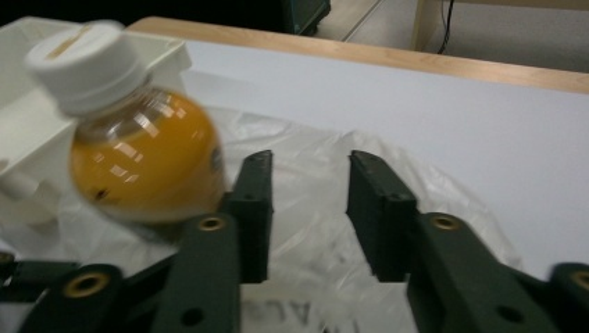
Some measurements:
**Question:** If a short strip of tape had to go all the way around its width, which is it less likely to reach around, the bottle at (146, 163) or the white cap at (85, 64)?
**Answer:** the bottle

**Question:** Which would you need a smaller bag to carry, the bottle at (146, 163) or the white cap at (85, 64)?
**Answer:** the white cap

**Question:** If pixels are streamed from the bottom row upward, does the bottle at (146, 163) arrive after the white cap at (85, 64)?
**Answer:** no

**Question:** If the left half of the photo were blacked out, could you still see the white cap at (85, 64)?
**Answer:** no

